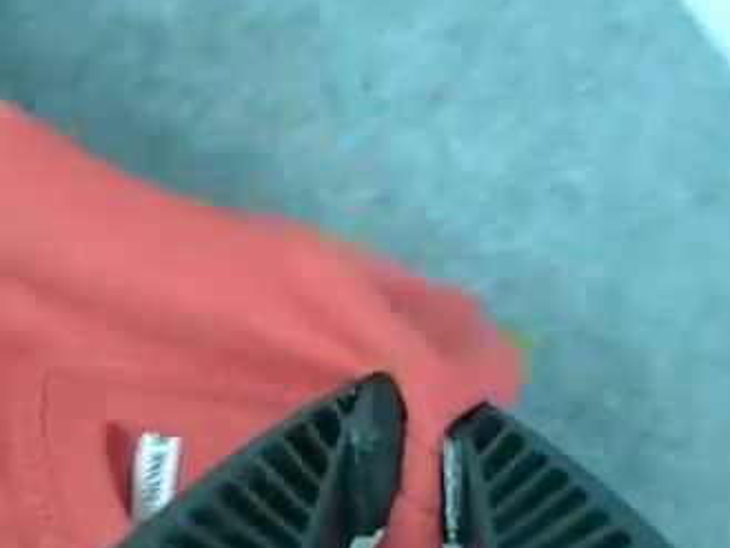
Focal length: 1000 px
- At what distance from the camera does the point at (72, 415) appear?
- About 22.7 cm
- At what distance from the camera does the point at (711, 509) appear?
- About 33.5 cm
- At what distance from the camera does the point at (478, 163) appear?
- About 32.8 cm
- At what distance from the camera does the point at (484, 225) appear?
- About 32.5 cm
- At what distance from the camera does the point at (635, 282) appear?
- About 33.9 cm
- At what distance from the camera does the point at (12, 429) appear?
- About 23.0 cm
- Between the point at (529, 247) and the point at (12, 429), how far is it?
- About 16.9 cm
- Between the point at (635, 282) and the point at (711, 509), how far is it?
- About 8.2 cm
